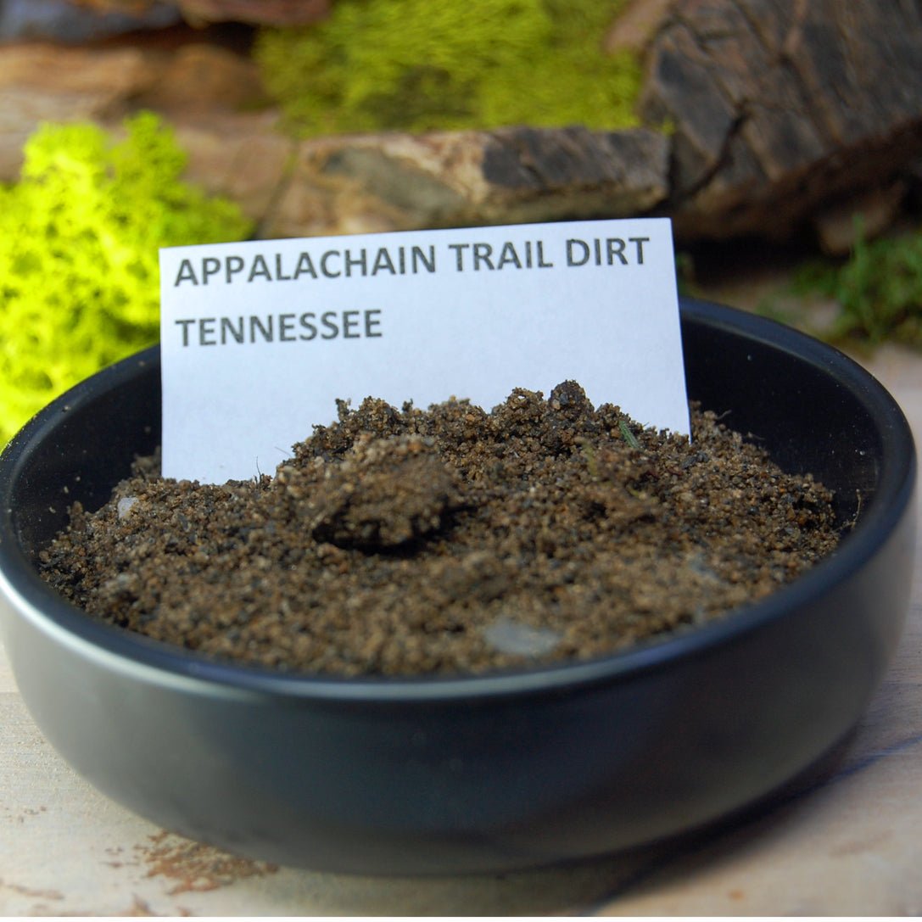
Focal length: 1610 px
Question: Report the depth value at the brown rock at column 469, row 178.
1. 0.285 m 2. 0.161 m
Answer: 1. 0.285 m

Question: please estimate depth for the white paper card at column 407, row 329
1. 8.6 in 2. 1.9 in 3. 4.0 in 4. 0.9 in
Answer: 1. 8.6 in

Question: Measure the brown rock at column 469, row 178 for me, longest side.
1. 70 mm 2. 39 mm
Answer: 1. 70 mm

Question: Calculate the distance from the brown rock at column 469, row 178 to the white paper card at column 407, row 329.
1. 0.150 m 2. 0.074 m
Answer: 2. 0.074 m

